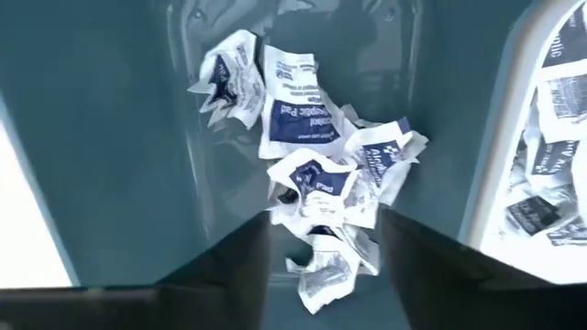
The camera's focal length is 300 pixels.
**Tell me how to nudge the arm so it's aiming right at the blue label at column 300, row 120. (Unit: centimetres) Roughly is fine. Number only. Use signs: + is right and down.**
(-1, -3)

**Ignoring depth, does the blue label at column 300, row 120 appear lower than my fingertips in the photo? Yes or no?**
No

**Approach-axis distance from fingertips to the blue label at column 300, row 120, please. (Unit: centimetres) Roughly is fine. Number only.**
3

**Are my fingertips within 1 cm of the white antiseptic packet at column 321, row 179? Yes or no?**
No

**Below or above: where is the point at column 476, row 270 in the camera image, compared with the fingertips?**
Below

